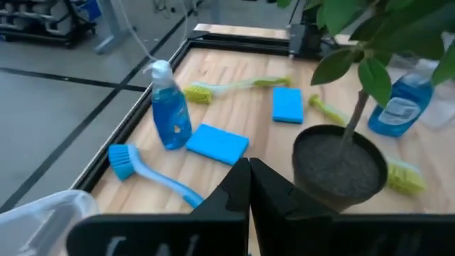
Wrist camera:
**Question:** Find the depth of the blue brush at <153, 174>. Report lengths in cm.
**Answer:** 38.1 cm

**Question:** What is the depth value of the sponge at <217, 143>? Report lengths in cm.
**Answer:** 43.3 cm

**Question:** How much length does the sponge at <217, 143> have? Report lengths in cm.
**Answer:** 10.6 cm

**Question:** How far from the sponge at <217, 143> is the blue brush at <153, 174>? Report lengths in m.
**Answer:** 0.126 m

